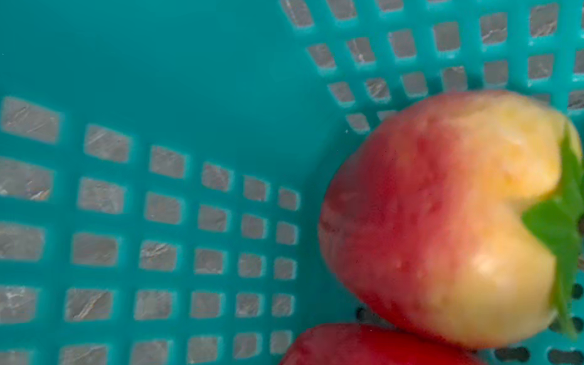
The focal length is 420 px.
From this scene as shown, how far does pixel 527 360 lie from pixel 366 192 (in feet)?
0.226

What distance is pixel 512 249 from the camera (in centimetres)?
7.6

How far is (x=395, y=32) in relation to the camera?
0.106 meters

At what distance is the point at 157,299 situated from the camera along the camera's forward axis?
107mm

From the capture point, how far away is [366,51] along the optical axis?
0.360 ft

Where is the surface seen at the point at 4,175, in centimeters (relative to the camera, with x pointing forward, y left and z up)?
(9.0, 5.0, 0.0)

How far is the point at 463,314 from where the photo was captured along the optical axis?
0.082 meters

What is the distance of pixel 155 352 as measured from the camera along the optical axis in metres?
0.105

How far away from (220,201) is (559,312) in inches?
3.52

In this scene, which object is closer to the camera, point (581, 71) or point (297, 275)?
point (581, 71)

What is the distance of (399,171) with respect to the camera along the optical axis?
0.094 m

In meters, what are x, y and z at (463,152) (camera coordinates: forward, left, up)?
(0.083, -0.035, 0.006)

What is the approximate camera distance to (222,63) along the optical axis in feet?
0.370

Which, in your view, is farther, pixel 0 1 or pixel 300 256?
pixel 300 256

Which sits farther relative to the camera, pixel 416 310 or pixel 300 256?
pixel 300 256

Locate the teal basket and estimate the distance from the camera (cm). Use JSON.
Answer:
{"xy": [86, 21], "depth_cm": 9.8}

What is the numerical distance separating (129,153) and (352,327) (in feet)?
0.222
